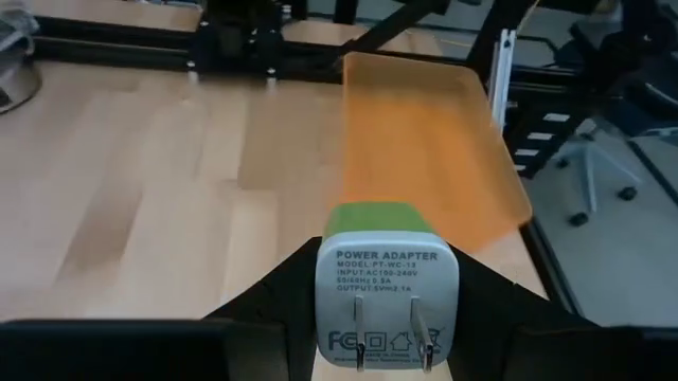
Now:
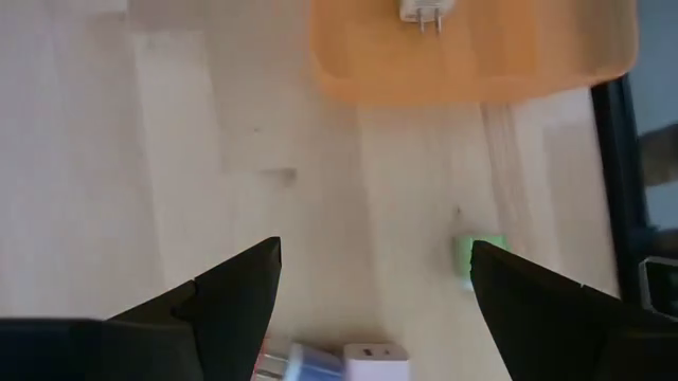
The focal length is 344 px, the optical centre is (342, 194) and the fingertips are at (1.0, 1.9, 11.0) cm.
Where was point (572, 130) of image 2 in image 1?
[520, 270]
